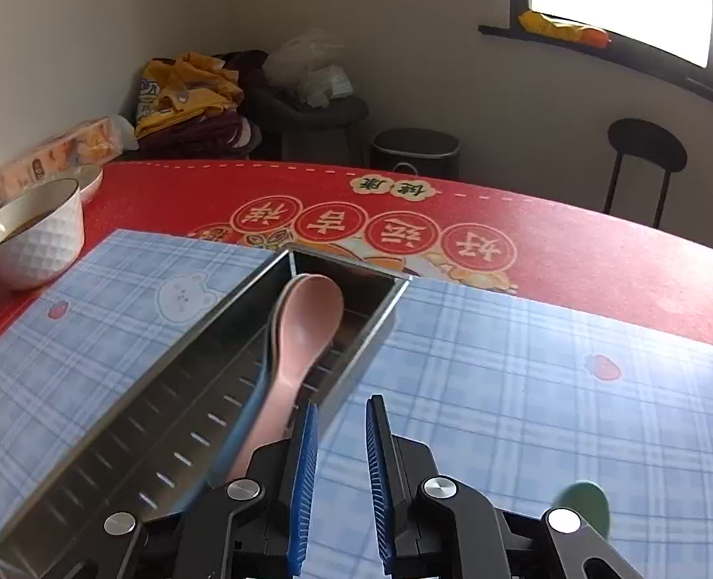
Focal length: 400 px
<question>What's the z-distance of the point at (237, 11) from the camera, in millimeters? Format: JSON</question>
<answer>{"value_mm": 1010}</answer>
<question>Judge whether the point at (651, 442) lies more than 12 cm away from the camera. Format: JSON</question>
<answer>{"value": true}</answer>
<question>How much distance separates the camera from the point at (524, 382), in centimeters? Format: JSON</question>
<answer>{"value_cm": 23.2}</answer>
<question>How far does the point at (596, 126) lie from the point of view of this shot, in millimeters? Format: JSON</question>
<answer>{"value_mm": 909}</answer>
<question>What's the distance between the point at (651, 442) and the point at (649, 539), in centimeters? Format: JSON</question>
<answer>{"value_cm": 6.7}</answer>
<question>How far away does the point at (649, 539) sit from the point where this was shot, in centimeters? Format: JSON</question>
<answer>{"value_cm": 13.9}</answer>
